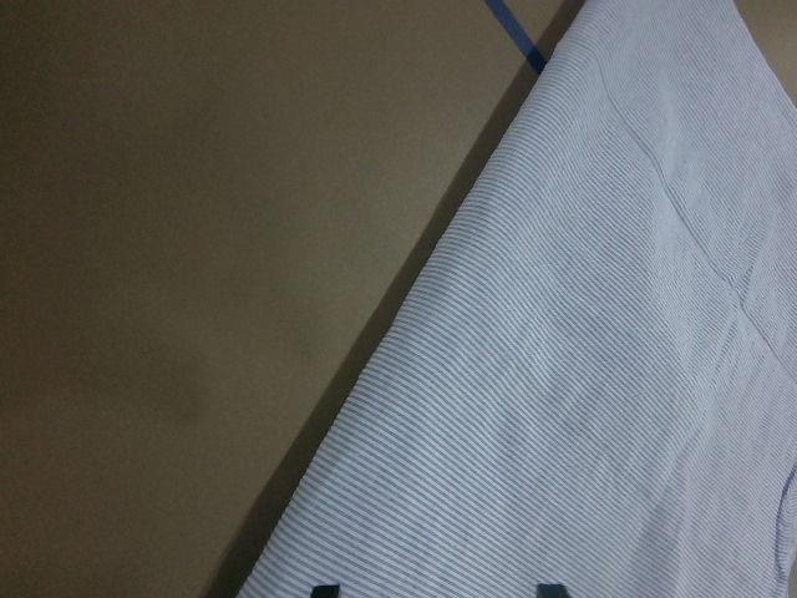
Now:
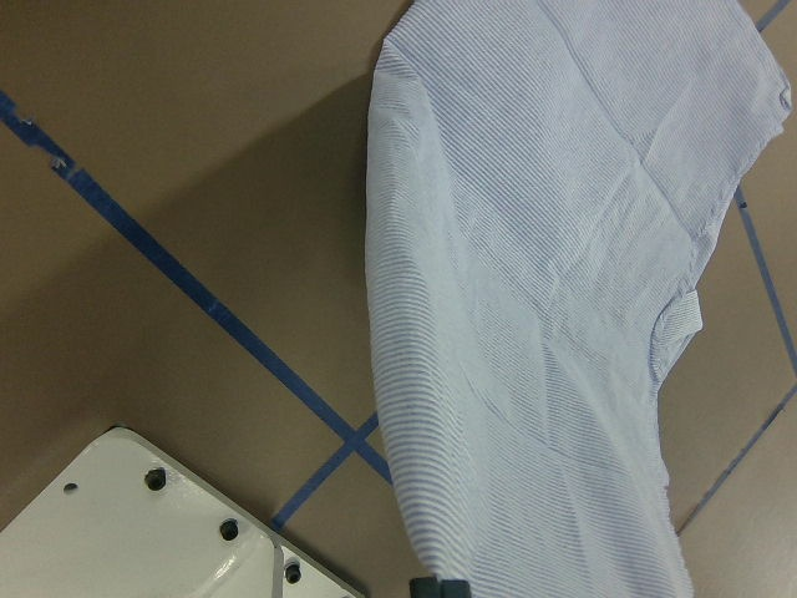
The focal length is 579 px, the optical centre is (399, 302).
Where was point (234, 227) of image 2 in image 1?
out of view
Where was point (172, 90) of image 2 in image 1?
out of view
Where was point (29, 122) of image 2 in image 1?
out of view
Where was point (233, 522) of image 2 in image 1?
out of view
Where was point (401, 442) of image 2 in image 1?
moved
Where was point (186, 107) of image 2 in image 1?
out of view
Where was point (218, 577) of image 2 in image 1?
out of view
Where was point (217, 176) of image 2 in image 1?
out of view
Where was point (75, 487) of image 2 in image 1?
out of view
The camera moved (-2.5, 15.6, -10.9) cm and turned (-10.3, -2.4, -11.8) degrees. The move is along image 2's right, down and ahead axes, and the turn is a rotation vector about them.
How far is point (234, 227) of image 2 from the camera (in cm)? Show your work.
In image 1: out of view, so can't triangulate
Estimated depth: about 32.9 cm
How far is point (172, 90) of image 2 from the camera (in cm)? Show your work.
In image 1: out of view, so can't triangulate
Estimated depth: about 29.8 cm
